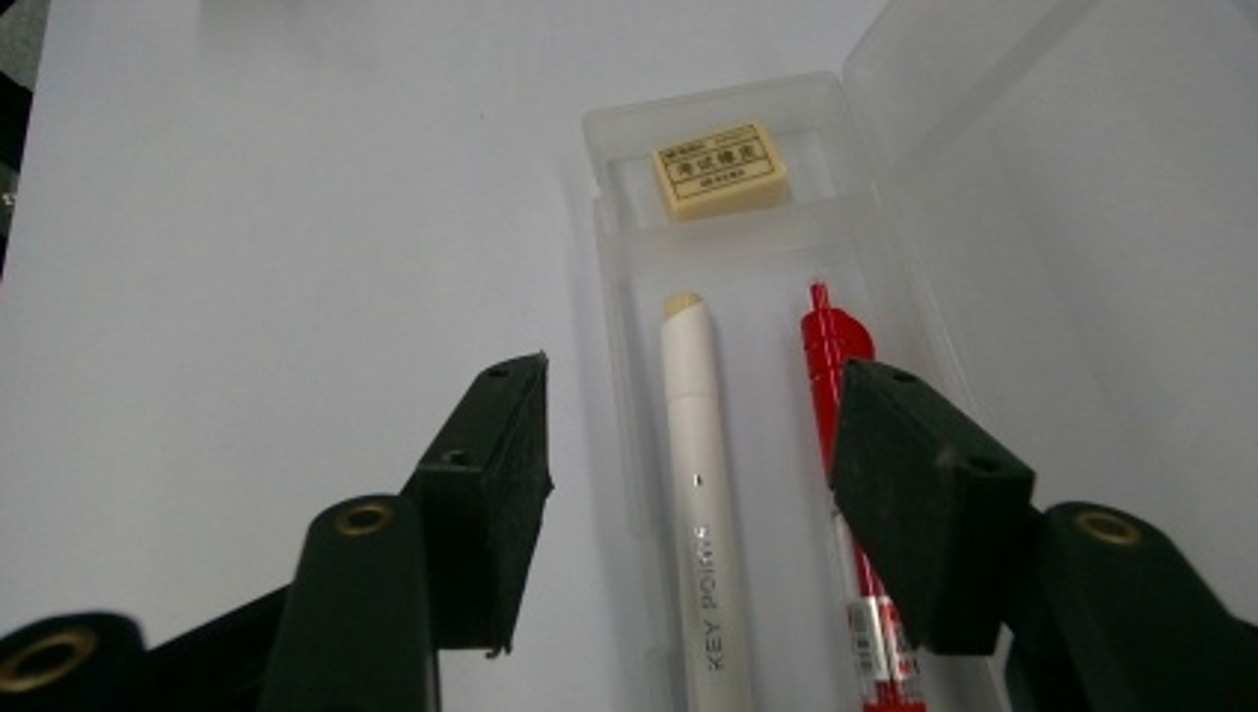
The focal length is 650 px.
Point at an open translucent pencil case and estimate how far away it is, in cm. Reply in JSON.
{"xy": [772, 298], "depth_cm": 17.1}
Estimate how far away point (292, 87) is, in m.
0.225
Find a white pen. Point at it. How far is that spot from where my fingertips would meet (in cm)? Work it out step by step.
Where the fingertips would meet: pixel (678, 405), depth ~ 11.2 cm
White pen: pixel (698, 490), depth ~ 14.0 cm
Ahead = object depth - fingertip depth = 14.0 - 11.2 = 2.8 cm
Right of the fingertips ~ 0.7 cm
Down from the fingertips ~ 2.1 cm
Straight-line distance = sqrt(ahead**2 + right**2 + down**2) = sqrt(2.8**2 + 0.7**2 + 2.1**2) = 3.6 cm
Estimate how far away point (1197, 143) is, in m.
0.092
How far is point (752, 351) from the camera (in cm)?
16.5
